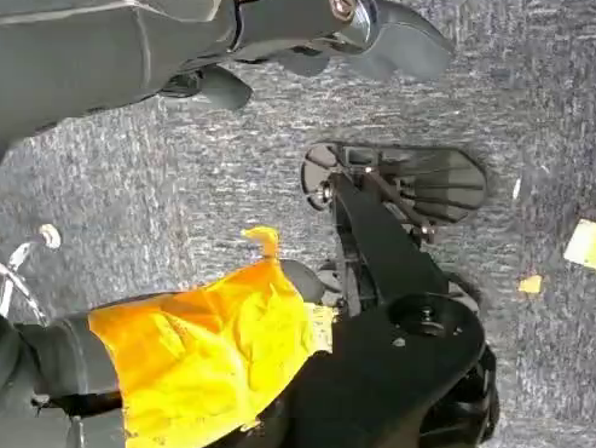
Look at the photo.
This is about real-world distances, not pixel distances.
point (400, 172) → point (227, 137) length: 0.256 m
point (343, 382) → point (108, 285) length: 0.787 m
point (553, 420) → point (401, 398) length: 0.587 m
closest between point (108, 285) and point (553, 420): point (553, 420)
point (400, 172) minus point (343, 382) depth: 0.391 m
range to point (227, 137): 0.742 m
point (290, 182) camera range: 0.728 m
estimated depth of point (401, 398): 0.236 m
